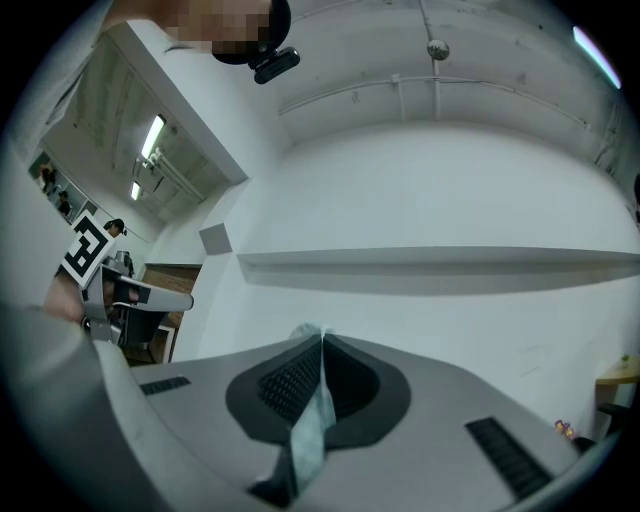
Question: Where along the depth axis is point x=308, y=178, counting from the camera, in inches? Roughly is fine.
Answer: About 44in from the camera.

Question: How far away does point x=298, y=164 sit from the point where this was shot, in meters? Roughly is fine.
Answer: 1.36m from the camera.

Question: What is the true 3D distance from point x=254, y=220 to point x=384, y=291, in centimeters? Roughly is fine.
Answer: The distance is about 104cm.

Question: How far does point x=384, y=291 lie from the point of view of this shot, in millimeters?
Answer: Looks like 669mm.

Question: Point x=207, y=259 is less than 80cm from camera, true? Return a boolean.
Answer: False

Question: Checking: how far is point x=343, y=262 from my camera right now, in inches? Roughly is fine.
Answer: About 31in.

